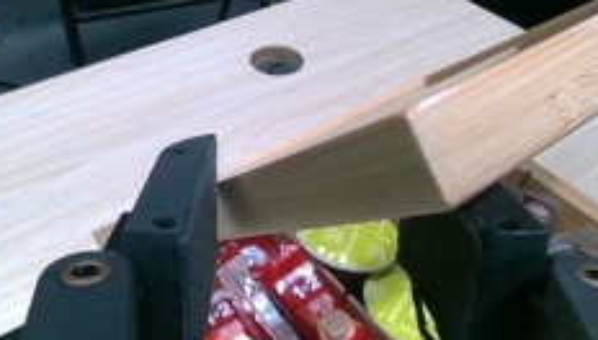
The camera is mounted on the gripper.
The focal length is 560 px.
Am I right that the spot at (94, 19) is closer to the camera than the wooden lid at (545, 91), or not? Write 1 for yes and 0 for no. 0
If I'm looking through this camera, how far away is the spot at (524, 282)? A rough figure will do. Use a full sentence. The spot at (524, 282) sits 8 centimeters from the camera.
Out of the spot at (529, 248) and the spot at (372, 39), which is closer in? Use a full sentence. Checking the spot at (529, 248) against the spot at (372, 39), the one with less depth is the spot at (529, 248).
